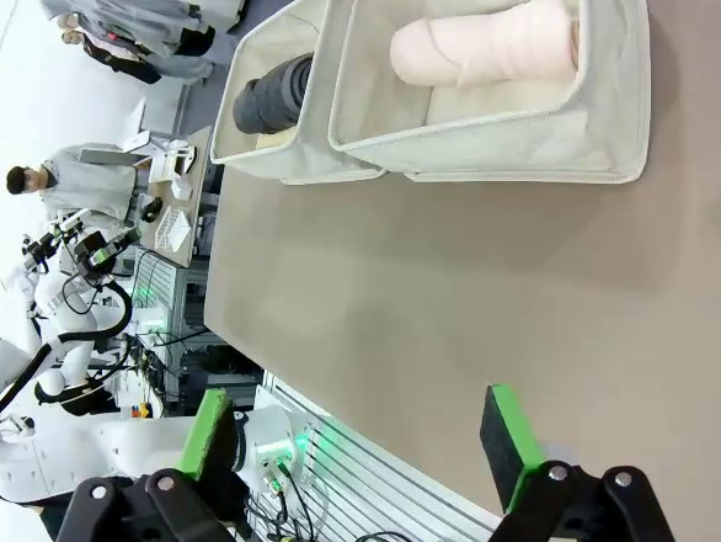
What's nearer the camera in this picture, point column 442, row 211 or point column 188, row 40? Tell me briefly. Should be point column 442, row 211.
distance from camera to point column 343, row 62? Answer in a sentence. The camera is 44.2 cm from point column 343, row 62.
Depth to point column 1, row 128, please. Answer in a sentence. The depth is 325.3 cm.
